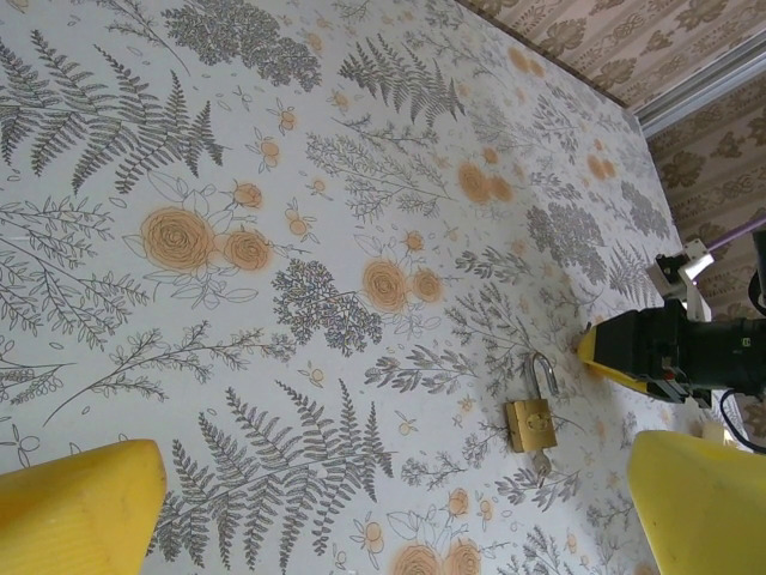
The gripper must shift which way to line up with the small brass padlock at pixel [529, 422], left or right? Right!
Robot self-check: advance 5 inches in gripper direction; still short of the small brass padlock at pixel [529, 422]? Yes.
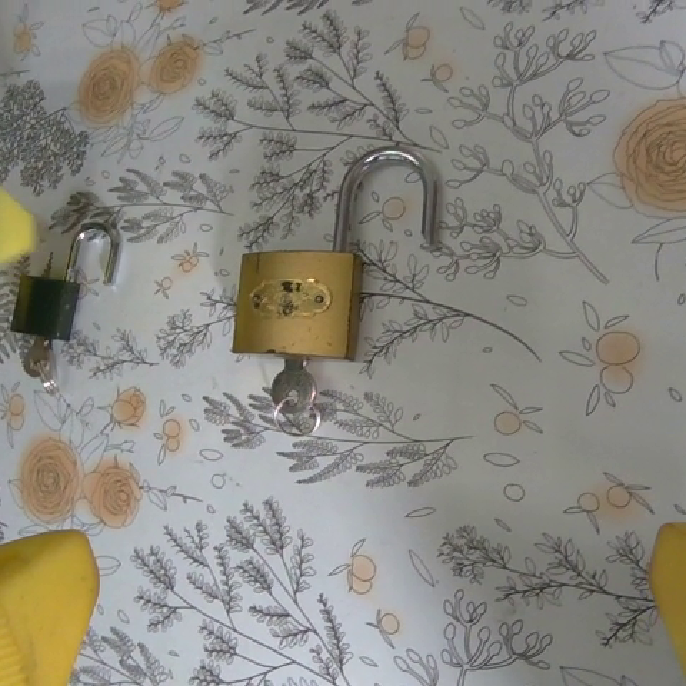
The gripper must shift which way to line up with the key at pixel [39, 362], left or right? Left!
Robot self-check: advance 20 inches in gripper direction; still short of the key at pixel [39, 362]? No.
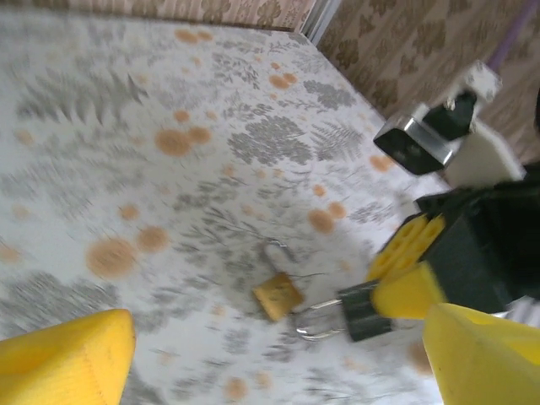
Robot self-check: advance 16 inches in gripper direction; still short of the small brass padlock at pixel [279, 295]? No.
